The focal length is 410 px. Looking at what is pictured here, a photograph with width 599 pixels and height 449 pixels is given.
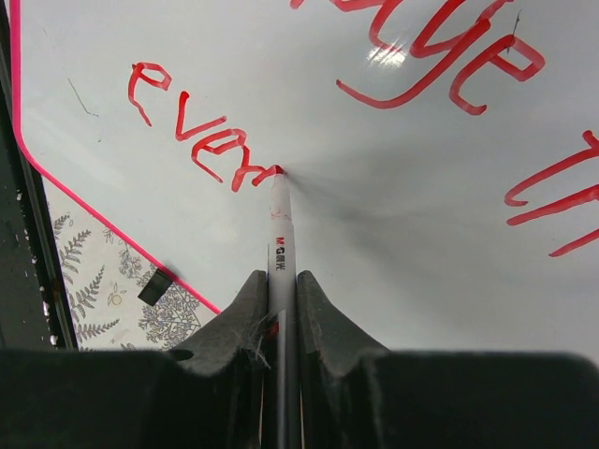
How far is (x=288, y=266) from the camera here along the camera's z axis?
0.467 ft

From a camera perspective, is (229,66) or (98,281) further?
(98,281)

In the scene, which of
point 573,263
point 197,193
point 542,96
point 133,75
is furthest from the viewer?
point 197,193

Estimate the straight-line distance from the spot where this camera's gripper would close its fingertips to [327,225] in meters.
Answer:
0.051

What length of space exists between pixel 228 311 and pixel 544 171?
0.114 m

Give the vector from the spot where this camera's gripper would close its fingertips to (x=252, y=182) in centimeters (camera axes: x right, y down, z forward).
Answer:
(-1.7, -4.0, 4.7)

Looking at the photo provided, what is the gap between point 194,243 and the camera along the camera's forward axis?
0.244 metres

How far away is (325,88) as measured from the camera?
152 mm

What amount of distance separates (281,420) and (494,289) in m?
0.118

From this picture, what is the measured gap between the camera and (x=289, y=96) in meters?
0.160

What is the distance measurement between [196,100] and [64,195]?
0.182m

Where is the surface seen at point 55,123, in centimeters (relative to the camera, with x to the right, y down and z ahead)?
(-14.1, -5.9, 22.8)

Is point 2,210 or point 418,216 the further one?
point 2,210

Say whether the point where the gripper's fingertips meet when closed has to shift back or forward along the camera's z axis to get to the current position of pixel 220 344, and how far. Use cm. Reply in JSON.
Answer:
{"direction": "back", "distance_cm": 6.9}

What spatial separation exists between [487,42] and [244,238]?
0.145m

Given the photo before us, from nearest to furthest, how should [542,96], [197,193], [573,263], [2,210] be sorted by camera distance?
1. [542,96]
2. [573,263]
3. [197,193]
4. [2,210]

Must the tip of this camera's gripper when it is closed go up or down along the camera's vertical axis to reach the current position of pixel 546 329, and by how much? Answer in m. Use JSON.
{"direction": "down", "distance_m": 0.025}

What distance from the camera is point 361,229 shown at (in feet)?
0.606

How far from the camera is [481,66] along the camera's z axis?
0.128 meters

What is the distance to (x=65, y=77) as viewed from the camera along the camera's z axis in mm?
204

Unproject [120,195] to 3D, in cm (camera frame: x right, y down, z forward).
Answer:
(-11.1, -1.8, 24.5)

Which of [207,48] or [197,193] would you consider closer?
[207,48]

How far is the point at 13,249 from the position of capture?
0.301 m

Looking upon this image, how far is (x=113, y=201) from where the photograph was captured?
0.824 feet

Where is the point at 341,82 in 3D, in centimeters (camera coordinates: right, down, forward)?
(1.5, -5.2, 14.9)

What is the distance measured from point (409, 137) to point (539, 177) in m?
0.045

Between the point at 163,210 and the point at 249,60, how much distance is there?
0.113m
